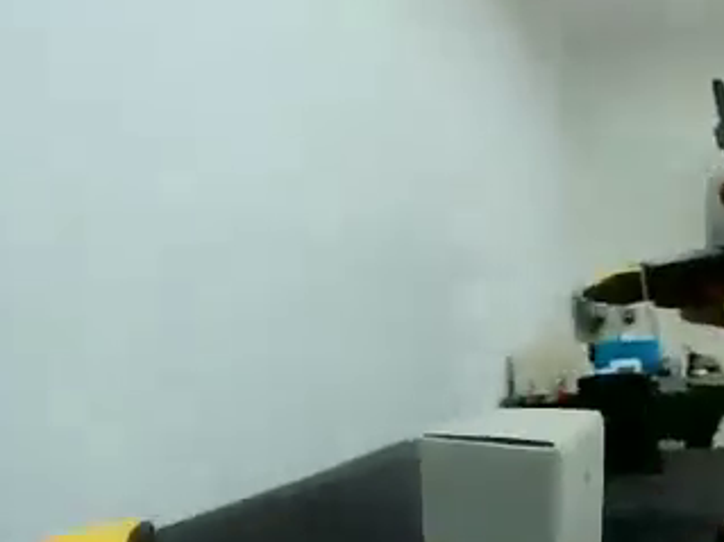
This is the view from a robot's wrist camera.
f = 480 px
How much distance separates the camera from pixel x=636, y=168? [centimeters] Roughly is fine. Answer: 206 centimeters
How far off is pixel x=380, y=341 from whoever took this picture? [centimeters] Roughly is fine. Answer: 88 centimeters
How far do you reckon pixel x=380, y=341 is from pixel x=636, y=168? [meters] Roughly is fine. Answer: 1.88 meters
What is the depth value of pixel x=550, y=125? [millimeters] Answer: 2015 millimeters
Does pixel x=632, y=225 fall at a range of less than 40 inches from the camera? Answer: no
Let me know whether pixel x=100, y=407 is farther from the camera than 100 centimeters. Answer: no
